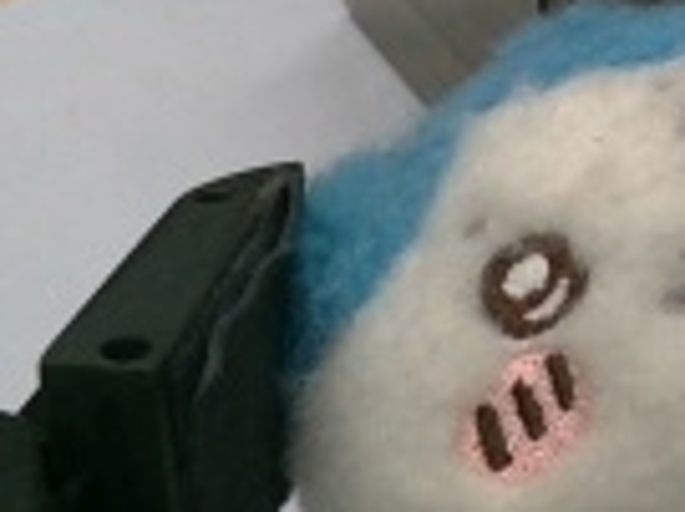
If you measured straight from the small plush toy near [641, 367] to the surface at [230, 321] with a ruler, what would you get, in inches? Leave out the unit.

1.2

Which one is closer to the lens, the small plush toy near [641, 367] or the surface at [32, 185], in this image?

small plush toy near [641, 367]

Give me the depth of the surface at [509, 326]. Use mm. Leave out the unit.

82

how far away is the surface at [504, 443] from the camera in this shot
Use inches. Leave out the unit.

3.1

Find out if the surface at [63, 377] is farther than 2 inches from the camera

yes

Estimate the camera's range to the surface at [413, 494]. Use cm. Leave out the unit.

8.1

